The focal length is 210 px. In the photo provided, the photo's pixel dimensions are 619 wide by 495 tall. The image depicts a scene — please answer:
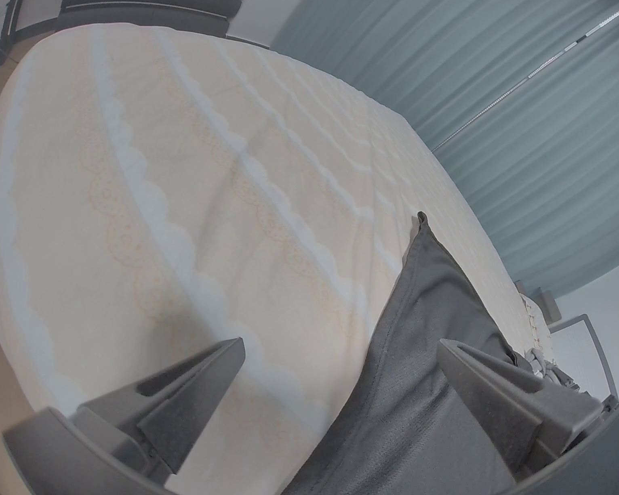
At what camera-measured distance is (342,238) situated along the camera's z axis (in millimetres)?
169

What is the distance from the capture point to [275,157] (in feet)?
0.551

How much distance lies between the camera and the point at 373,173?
0.270m

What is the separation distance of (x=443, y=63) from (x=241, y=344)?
5.520ft

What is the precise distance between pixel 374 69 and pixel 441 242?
1.502m

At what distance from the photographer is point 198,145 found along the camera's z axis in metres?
0.126

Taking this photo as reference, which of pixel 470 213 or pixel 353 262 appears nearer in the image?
pixel 353 262

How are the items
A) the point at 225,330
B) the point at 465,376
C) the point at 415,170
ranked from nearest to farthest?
the point at 465,376 → the point at 225,330 → the point at 415,170

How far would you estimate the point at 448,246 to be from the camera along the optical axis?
1.086 feet

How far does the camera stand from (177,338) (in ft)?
0.255

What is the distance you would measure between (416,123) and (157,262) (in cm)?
158.6

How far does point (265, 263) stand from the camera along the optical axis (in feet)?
0.392

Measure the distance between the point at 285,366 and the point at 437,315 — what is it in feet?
0.589

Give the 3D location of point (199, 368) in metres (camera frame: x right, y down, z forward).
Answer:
(-0.040, 0.043, 0.065)

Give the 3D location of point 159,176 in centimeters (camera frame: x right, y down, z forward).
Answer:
(-8.4, -3.8, 10.2)

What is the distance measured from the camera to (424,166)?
56.9cm

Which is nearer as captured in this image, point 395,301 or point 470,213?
point 395,301

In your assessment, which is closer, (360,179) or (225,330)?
(225,330)

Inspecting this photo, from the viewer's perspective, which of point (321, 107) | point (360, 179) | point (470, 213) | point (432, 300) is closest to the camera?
point (432, 300)

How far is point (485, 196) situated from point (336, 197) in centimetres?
153.9

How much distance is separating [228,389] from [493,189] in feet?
5.518

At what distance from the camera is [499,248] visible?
3.963 ft

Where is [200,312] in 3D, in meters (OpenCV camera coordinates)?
(-0.049, 0.029, 0.088)
